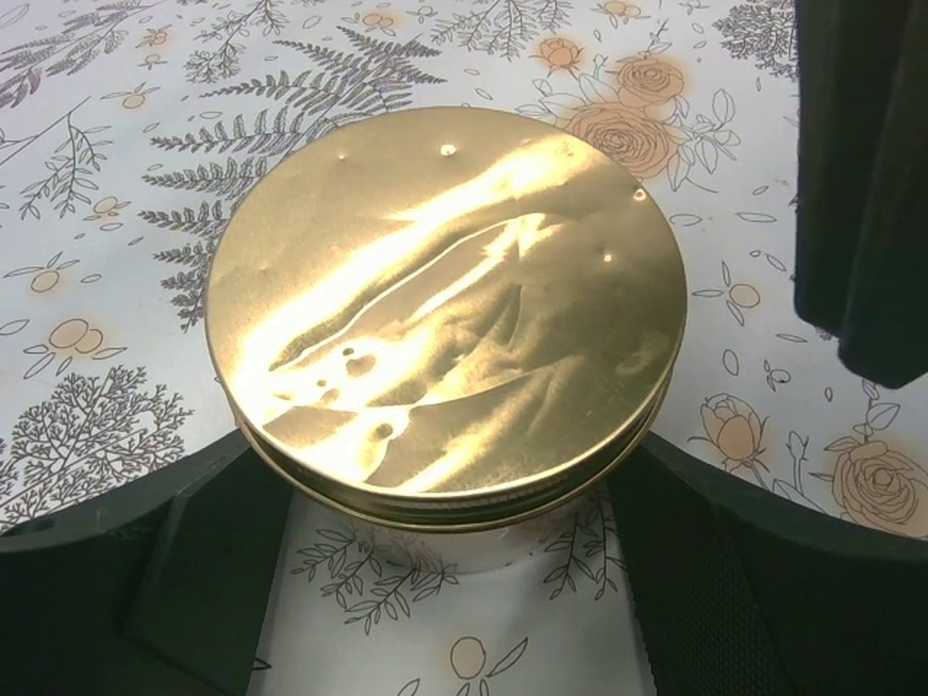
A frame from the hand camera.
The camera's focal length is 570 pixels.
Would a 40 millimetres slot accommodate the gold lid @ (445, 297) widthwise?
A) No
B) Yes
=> A
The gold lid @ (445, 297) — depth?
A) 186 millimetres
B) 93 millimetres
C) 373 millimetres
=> B
